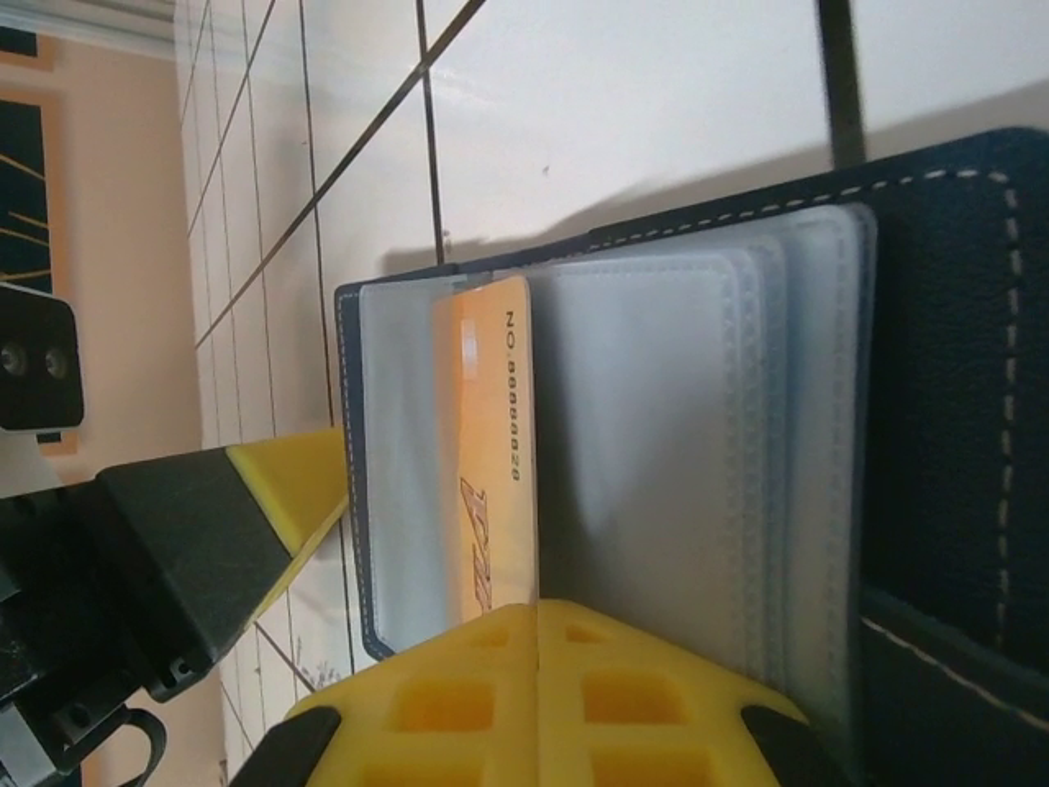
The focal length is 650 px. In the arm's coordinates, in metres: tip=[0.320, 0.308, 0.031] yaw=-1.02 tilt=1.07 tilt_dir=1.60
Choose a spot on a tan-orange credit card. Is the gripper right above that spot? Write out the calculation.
Tan-orange credit card: pixel (482, 327)
Going straight down, the gripper lands at: (630, 616)
Error right in the picture ≈ -0.013 m
Error up in the picture ≈ 0.046 m
Picture right, in the arm's axes = (cos(yaw), sin(yaw)) = (cos(-1.02), sin(-1.02)) = (0.523, -0.852)
Picture up, in the arm's axes = (-sin(yaw), cos(yaw)) = (0.852, 0.523)
Move = error right · picture right + error up · picture up = -0.013 · (0.523, -0.852) + 0.046 · (0.852, 0.523) = (0.032, 0.035) m
Goal = tip + move = (0.320, 0.308) + (0.032, 0.035) = (0.352, 0.343) m
Distance to move = √(0.032² + 0.035²) = 0.047 m
Lined up (within 0.02 m)? 0.047 ≥ 0.02, so no
